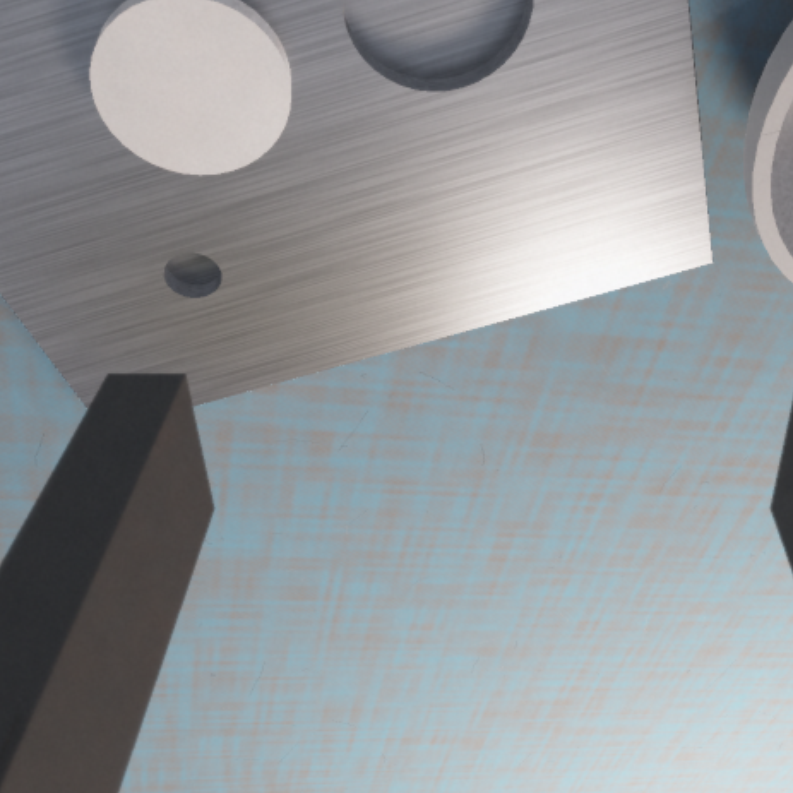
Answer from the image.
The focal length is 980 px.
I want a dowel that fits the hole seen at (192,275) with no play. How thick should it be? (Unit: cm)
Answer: 1.6
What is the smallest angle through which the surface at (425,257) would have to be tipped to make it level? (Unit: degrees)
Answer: 0
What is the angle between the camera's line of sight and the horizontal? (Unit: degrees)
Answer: 46
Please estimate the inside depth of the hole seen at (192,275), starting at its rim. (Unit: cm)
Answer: 0.7
